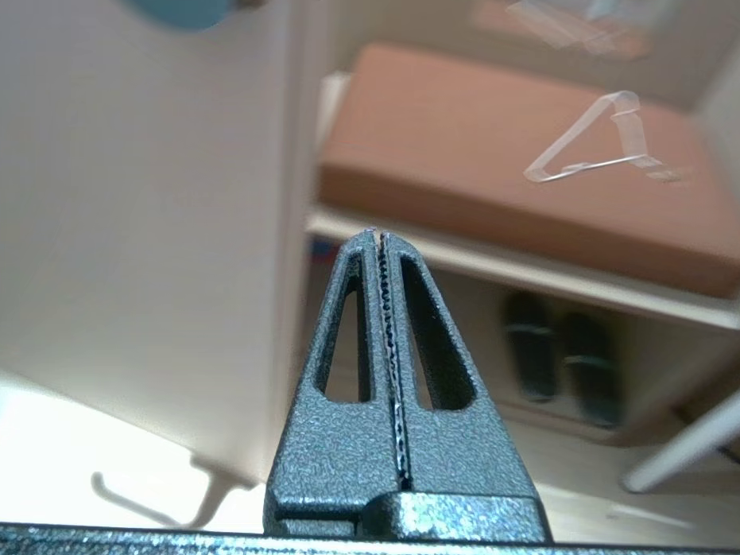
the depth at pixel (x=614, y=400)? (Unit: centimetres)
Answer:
110.3 cm
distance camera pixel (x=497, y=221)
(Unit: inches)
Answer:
32.4 in
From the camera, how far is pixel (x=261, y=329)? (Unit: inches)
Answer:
23.5 in
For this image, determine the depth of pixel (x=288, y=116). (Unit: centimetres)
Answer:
38.5 cm
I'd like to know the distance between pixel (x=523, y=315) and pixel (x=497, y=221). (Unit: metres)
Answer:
0.467 m
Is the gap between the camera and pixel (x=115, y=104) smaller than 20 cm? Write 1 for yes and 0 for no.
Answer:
0
